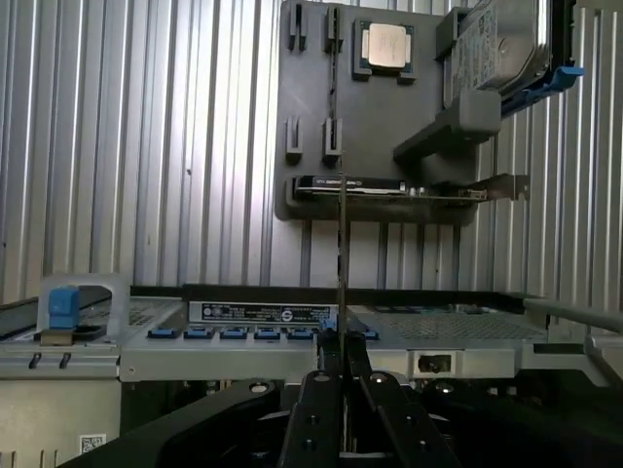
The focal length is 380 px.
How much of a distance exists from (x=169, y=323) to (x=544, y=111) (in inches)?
17.08

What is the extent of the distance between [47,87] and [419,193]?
13.83 inches

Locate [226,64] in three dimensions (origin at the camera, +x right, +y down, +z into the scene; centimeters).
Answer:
(-8.3, -17.0, 37.4)

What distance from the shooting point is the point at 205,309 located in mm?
354

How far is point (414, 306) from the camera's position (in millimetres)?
374

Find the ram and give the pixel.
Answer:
(342, 253)

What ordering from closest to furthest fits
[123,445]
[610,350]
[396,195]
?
[123,445] < [610,350] < [396,195]

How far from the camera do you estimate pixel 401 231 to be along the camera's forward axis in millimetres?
396

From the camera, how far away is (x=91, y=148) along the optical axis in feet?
1.166

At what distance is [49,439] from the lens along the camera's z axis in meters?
0.196

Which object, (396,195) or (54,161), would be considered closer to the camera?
(396,195)

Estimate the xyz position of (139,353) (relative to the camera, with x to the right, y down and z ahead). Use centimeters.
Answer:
(-9.0, 6.0, 20.0)

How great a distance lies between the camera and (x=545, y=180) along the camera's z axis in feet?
1.359

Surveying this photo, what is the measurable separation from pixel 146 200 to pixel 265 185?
113 millimetres

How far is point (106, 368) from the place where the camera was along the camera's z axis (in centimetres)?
19.8

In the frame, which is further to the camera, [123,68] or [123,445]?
[123,68]

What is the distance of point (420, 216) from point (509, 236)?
0.349 ft

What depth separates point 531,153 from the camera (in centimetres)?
41.3
